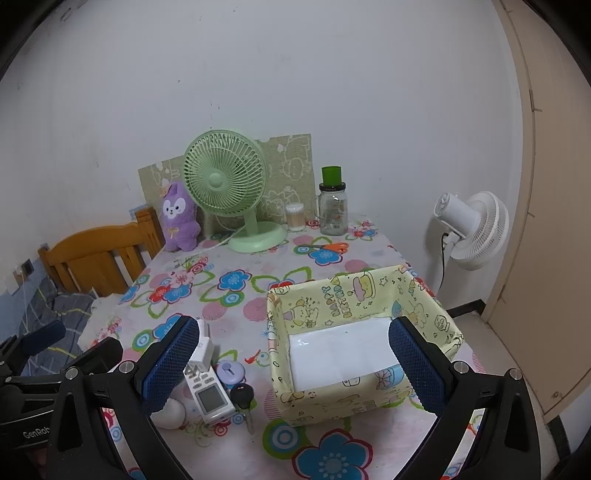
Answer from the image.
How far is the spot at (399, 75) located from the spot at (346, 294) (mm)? About 720 millimetres, straight-line.
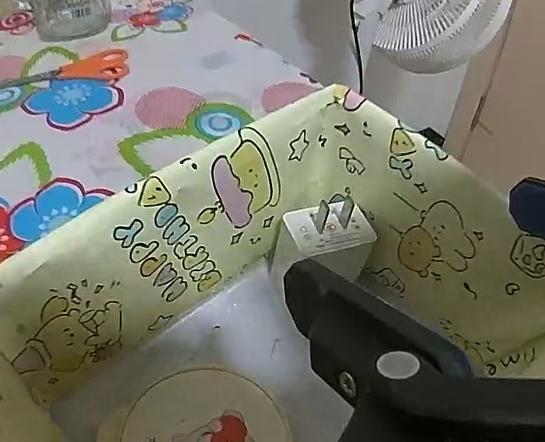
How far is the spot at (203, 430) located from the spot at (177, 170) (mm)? About 106 millimetres, straight-line.
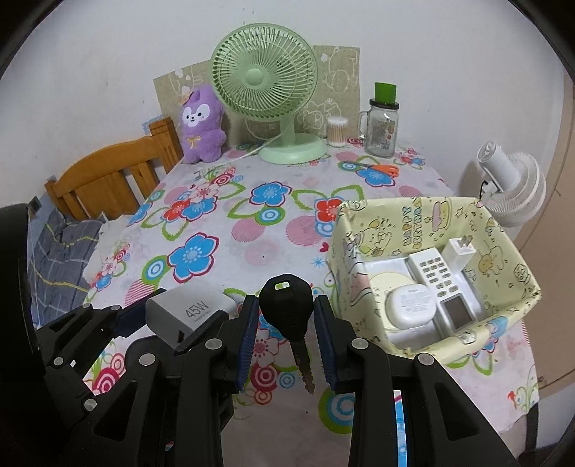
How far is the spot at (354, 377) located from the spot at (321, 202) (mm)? About 328 millimetres, straight-line.
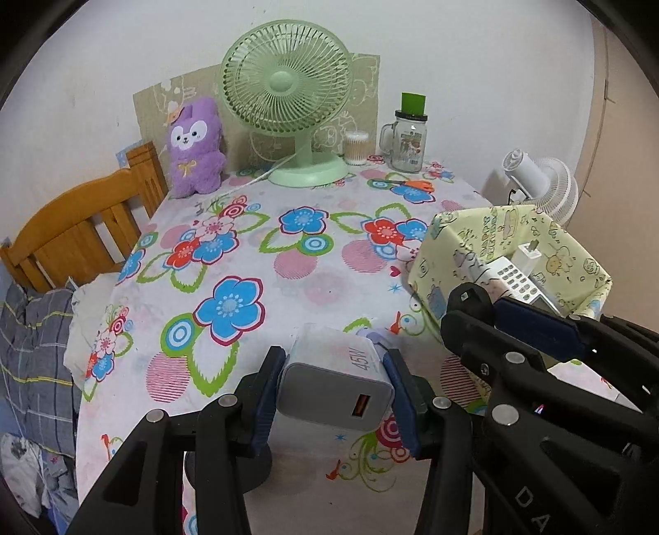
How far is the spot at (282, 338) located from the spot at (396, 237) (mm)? About 212 millimetres, straight-line.
